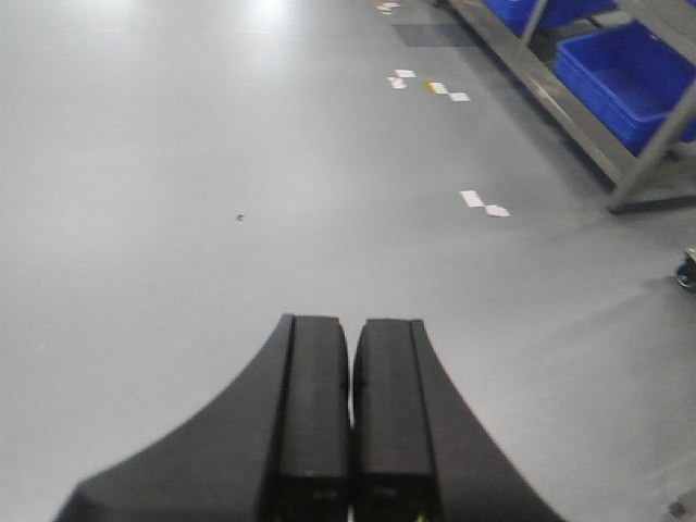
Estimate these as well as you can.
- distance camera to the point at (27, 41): 167.4 centimeters
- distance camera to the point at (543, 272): 151.3 centimeters
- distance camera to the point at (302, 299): 126.7 centimeters
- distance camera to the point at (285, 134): 162.8 centimeters
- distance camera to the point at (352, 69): 199.4 centimeters
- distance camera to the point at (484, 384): 124.2 centimeters
